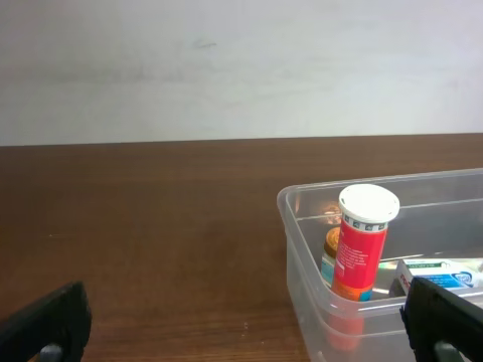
Operator: How far am I from the container @ (469, 211), measured at the fingertips? (Unit: cm)
Robot: approx. 31.7 cm
